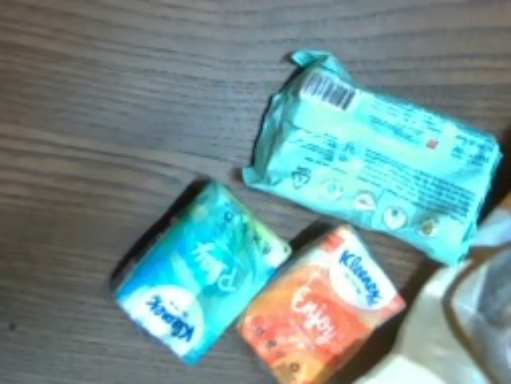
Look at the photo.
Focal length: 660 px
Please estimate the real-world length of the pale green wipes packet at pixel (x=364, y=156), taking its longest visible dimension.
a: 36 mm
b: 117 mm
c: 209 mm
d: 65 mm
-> b
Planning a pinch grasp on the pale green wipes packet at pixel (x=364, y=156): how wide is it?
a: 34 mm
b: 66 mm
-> b
